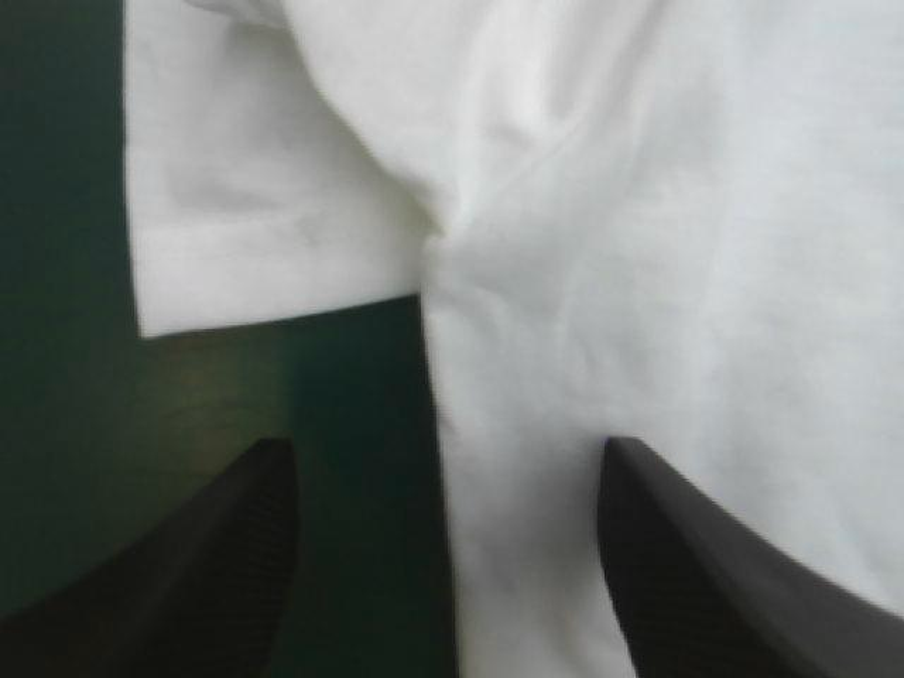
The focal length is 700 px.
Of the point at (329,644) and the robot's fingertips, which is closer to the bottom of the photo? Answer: the point at (329,644)
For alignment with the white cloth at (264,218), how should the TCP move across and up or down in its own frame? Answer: left 3.4 cm, up 4.2 cm
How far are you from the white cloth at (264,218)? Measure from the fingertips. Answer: 5.9 cm
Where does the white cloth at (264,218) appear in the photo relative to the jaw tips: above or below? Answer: above
